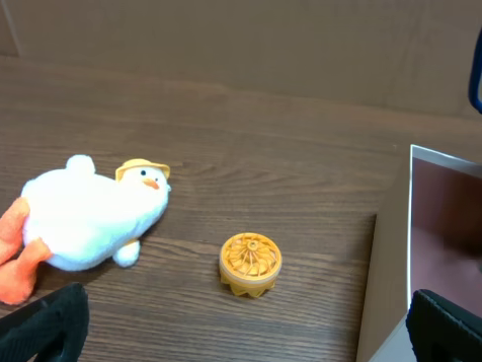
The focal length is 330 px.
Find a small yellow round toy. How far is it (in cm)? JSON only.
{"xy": [250, 252], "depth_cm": 27.6}
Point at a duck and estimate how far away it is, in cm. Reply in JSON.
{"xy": [79, 217], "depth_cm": 23.5}
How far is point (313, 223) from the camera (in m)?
0.35
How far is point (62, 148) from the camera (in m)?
0.40
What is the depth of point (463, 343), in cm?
7.1
